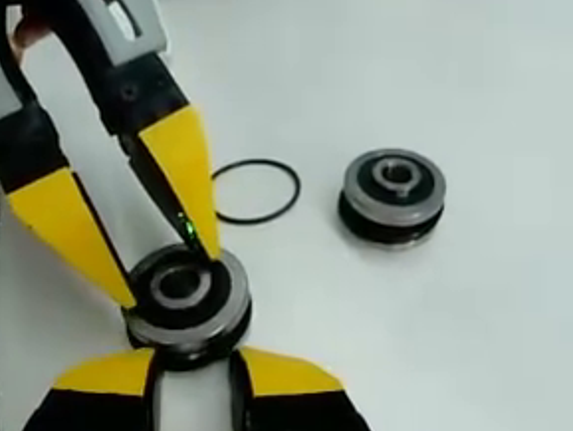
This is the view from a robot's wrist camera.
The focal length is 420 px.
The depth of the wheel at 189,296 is 12.4 cm.
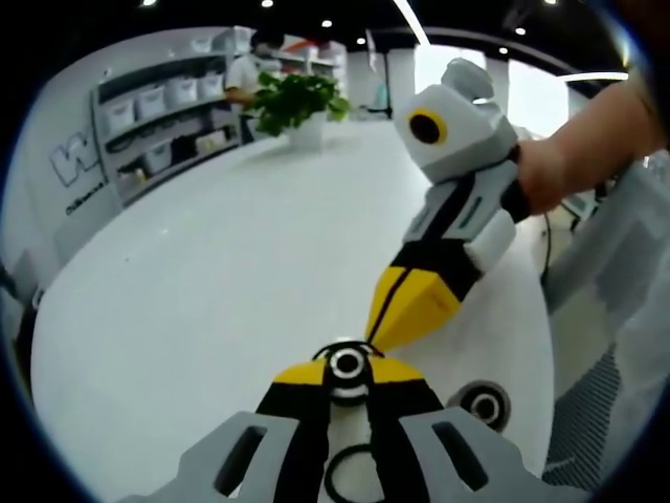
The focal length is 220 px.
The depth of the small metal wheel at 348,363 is 12.1 cm.
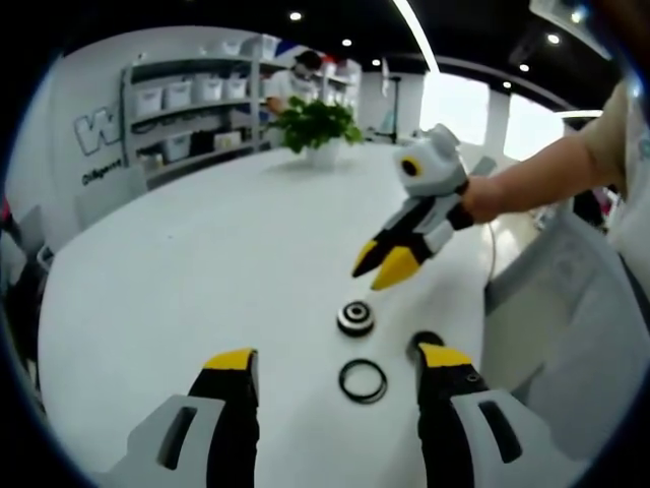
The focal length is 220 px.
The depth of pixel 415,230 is 20.8 cm.
